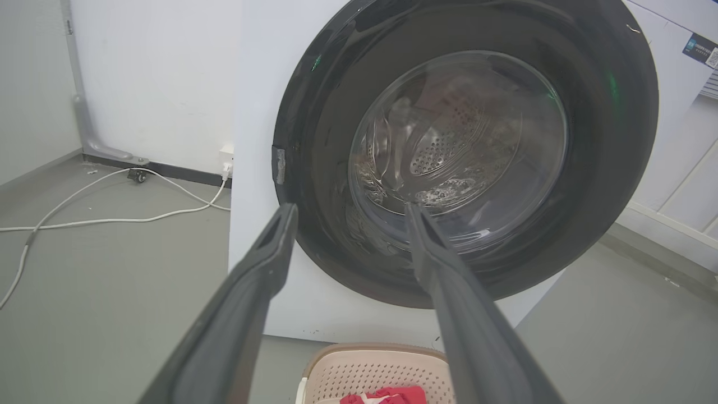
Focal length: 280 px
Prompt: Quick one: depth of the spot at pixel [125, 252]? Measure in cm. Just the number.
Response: 74.0

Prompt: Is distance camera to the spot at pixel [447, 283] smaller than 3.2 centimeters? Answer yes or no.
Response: No

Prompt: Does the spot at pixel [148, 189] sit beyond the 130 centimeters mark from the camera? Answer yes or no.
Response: No

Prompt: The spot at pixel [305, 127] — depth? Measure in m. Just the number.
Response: 0.334

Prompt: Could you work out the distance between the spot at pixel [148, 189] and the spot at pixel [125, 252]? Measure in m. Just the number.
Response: 0.342

